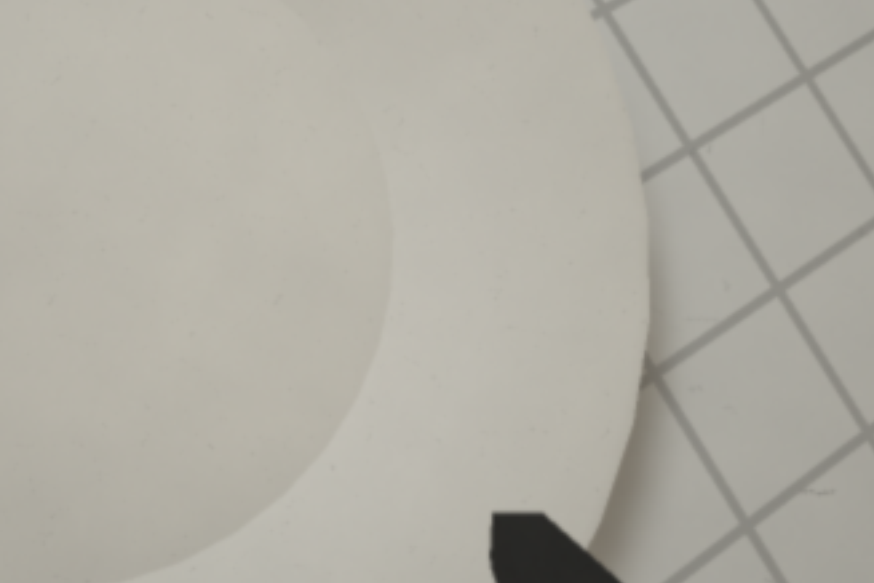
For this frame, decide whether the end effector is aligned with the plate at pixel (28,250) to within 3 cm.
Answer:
no
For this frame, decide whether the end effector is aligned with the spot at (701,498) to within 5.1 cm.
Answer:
no
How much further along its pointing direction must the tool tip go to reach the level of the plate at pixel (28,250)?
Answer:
Around 0.099 m forward.
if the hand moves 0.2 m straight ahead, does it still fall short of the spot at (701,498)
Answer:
no
